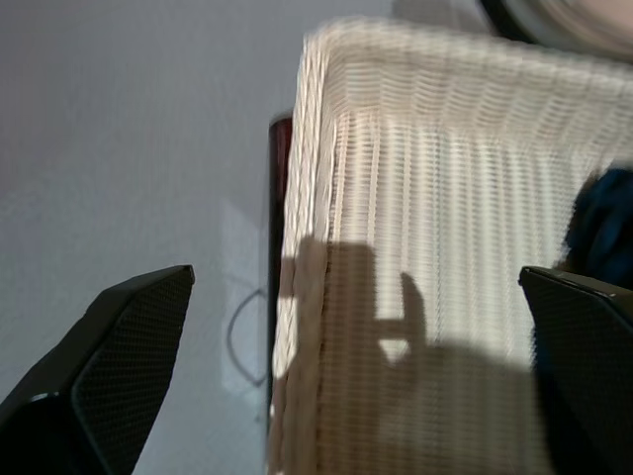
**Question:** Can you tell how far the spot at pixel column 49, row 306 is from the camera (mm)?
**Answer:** About 591 millimetres

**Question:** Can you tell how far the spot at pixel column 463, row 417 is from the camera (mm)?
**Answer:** About 238 millimetres

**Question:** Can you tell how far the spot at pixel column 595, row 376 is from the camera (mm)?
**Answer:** About 79 millimetres

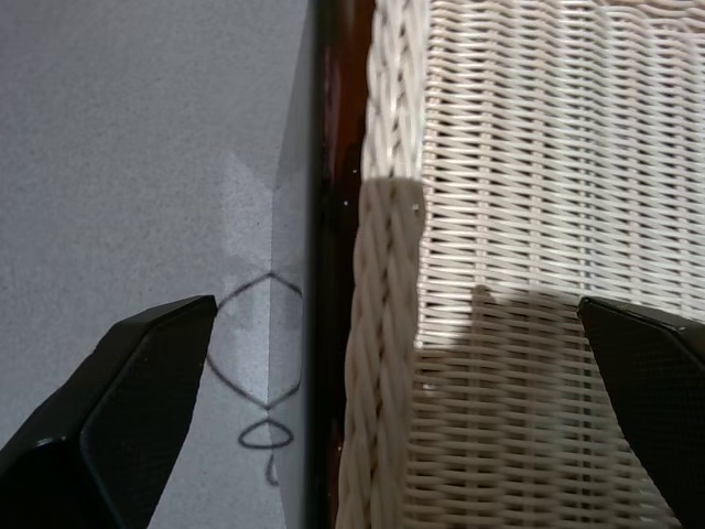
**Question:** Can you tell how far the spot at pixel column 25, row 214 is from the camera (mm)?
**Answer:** About 490 millimetres

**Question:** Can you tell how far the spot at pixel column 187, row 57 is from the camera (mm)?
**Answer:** About 521 millimetres

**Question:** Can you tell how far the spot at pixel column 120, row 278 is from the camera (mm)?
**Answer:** About 487 millimetres

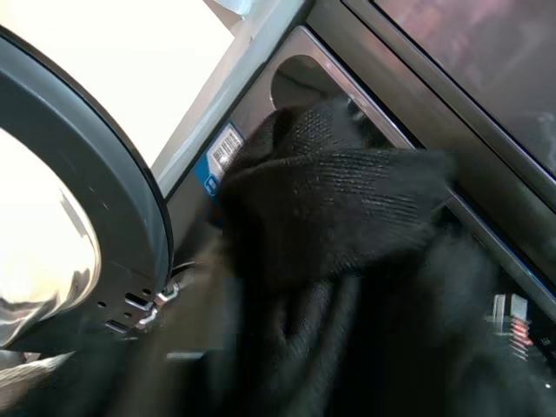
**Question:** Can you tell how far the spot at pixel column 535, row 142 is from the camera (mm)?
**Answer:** About 201 millimetres

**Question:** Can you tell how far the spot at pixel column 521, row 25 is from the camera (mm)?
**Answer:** About 195 millimetres

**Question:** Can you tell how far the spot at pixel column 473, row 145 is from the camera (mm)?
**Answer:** About 218 millimetres

